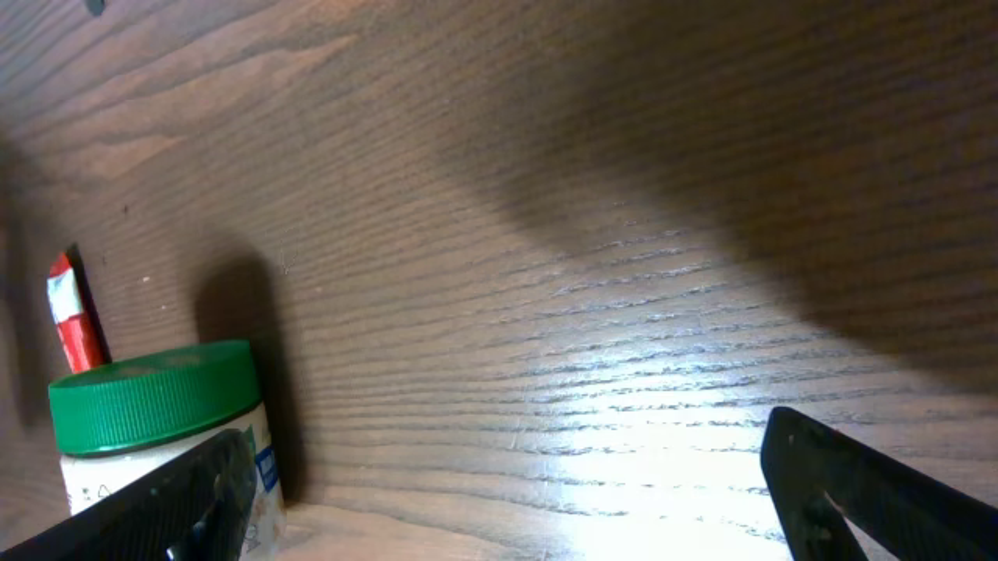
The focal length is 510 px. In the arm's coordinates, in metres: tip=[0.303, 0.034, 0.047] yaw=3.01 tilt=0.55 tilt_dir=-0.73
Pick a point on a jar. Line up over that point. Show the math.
Jar: pixel (144, 405)
Going straight down, the gripper lands at: (588, 373)
Offset right in the image ≈ -0.136 m
Offset up in the image ≈ -0.018 m
Image right, in the arm's axes = (cos(yaw), sin(yaw)) = (cos(3.01), sin(3.01)) = (-0.991, 0.131)
Image up, in the arm's axes = (-sin(yaw), cos(yaw)) = (-0.131, -0.991)
Move = offset right · image right + offset up · image up = -0.136 · (-0.991, 0.131) + (-0.018) · (-0.131, -0.991) = (0.137, 0.000) m
Goal = tip + move = (0.303, 0.034) + (0.137, 0.000) = (0.440, 0.034) m
Distance to move = √(0.137² + 0.000²) = 0.137 m
Already lined up (within 0.02 m)? 0.137 ≥ 0.02, so no
